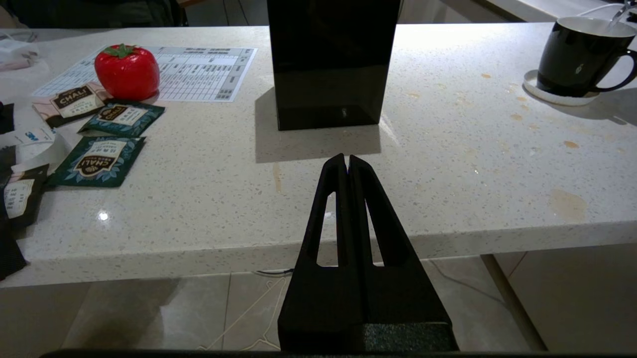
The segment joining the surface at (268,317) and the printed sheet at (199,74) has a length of 85.6 centimeters.
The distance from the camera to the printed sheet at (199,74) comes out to 53.4 centimeters.
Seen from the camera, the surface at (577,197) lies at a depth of 33.3 centimeters.
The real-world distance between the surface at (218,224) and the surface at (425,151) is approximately 24.8 centimeters.
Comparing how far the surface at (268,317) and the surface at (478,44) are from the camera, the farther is the surface at (268,317).
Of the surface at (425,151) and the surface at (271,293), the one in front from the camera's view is the surface at (425,151).
